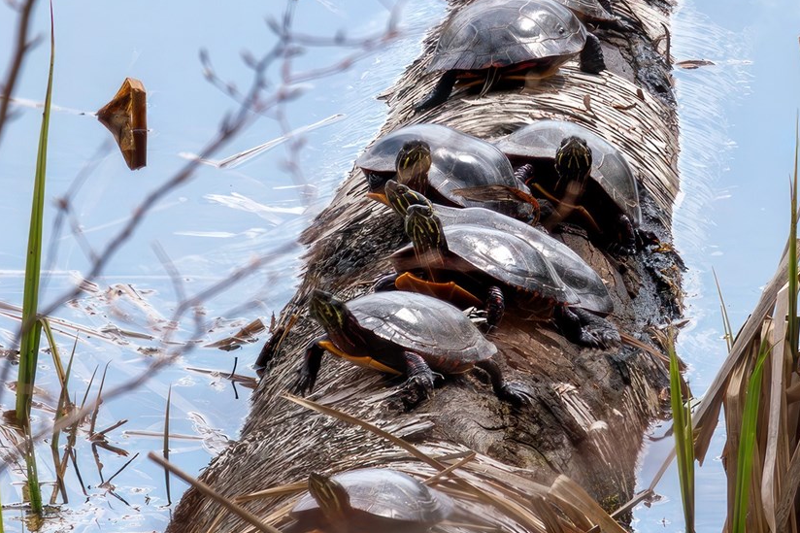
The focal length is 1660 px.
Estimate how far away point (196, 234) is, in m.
1.71
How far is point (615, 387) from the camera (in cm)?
121.4
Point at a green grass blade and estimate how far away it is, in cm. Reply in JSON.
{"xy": [35, 275], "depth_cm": 97.3}
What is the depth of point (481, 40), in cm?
167.2
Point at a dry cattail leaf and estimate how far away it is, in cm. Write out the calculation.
Pixel: (128, 121)
Edge pixels: (124, 79), (133, 168)
Size in the image = sqrt((133 - 124)^2 + (168 - 79)^2) = 89 px
Real size: about 8.1 cm
Distance = focal length * real size / size in the image = 1660 * 8.1 / 89 = 151.1 cm
